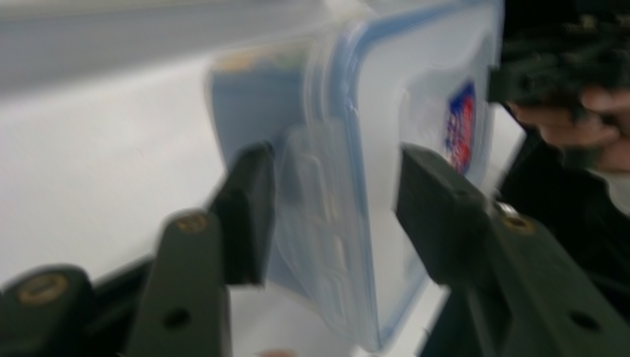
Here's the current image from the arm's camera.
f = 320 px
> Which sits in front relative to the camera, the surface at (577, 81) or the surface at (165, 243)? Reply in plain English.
Going with the surface at (165, 243).
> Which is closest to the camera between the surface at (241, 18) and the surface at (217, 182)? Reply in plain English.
Looks like the surface at (217, 182).
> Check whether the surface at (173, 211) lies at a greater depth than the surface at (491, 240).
Yes.
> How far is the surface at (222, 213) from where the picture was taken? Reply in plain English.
Looks like 0.078 m.
